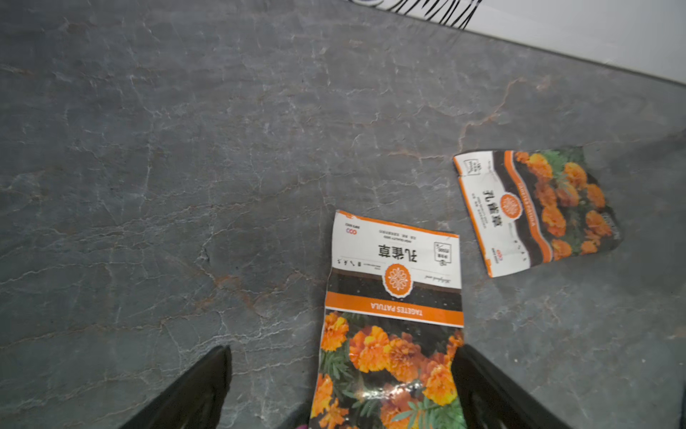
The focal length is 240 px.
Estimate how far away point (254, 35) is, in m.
0.229
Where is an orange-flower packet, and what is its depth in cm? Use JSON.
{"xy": [541, 213], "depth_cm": 23.8}
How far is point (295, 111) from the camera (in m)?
0.215
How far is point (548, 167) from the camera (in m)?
0.262
